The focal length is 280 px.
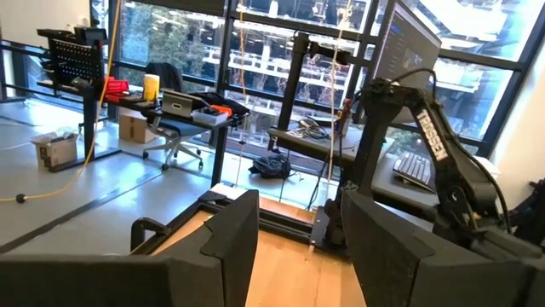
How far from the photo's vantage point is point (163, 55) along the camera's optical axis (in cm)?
362.7

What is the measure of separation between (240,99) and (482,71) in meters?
2.80

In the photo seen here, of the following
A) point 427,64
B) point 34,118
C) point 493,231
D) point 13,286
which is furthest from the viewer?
point 34,118

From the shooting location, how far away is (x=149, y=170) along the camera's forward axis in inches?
111.59

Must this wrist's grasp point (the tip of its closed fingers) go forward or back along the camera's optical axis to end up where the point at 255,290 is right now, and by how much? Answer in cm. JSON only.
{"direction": "forward", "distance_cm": 41.0}

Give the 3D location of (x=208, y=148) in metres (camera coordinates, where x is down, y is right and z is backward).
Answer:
(-0.092, -0.852, -3.506)

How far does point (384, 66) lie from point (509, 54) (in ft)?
10.03

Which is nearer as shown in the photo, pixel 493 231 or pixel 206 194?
pixel 493 231

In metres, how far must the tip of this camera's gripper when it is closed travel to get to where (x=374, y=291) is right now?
0.04

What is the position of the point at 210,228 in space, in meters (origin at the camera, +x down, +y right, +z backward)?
(0.019, -0.017, -0.072)

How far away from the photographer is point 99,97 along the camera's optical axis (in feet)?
6.72

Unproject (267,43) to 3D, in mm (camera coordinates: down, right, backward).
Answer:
(-1375, -90, -3348)

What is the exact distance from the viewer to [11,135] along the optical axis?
9.566 ft

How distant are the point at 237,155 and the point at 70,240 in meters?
2.02

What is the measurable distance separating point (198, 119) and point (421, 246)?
2012 millimetres

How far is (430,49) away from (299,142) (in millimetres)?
635

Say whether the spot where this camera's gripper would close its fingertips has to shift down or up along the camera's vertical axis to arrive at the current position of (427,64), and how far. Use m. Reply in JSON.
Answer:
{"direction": "up", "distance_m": 0.395}

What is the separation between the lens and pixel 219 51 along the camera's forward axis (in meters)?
3.46

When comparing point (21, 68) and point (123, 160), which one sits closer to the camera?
point (123, 160)

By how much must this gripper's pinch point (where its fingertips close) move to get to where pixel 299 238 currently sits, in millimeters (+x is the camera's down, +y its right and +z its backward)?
(188, 51, -583)

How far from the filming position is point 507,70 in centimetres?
292.4

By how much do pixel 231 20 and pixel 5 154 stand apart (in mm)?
2668

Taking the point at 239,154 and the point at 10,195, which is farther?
the point at 239,154

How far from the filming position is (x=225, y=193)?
0.83m

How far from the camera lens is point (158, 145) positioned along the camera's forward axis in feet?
10.53

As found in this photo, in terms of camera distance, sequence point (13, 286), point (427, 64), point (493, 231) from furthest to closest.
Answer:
point (427, 64) → point (493, 231) → point (13, 286)

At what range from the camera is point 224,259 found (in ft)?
0.20
